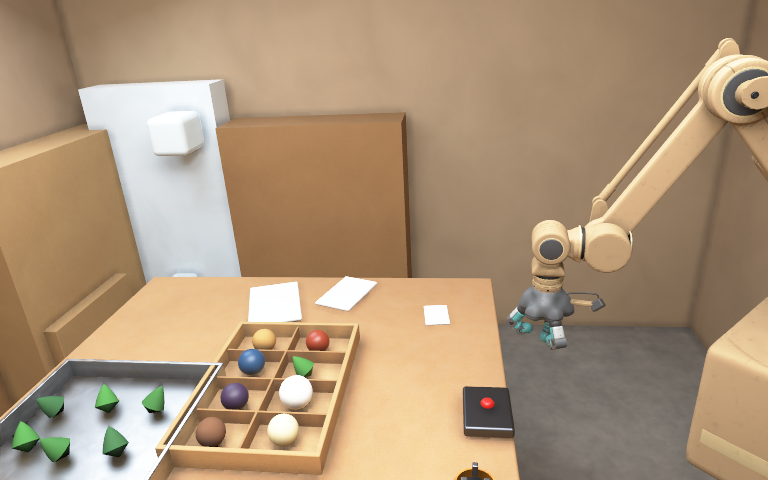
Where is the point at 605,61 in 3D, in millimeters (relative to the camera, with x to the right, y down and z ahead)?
(1042, -840, 2547)

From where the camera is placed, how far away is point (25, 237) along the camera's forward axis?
221.4 centimetres

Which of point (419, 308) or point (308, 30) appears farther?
point (308, 30)

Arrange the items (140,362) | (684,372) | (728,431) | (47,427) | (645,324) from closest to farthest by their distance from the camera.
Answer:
1. (728,431)
2. (47,427)
3. (140,362)
4. (684,372)
5. (645,324)

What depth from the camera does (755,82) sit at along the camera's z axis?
0.82m

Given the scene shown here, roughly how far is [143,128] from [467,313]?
1914 millimetres

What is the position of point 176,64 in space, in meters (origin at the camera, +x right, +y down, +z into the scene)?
(-1.069, -0.904, 2.788)

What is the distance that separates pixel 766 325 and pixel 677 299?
2107 mm

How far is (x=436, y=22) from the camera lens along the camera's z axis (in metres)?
2.56

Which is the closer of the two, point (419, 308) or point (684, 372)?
point (419, 308)

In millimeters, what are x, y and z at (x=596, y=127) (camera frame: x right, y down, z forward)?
(1048, -555, 2670)

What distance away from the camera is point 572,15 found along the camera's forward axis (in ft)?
8.16

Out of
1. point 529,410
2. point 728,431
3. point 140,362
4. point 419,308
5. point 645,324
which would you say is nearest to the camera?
point 728,431

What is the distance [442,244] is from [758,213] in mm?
1467

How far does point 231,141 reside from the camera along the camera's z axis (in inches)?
103.31

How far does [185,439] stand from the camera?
131.1cm

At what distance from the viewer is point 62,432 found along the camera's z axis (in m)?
1.38

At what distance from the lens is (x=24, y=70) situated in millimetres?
2530

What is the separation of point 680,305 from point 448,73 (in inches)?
71.05

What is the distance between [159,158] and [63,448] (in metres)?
1.79

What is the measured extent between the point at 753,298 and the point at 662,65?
113.1 centimetres

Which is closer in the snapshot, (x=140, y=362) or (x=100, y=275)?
(x=140, y=362)

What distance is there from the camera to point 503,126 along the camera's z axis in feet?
8.92
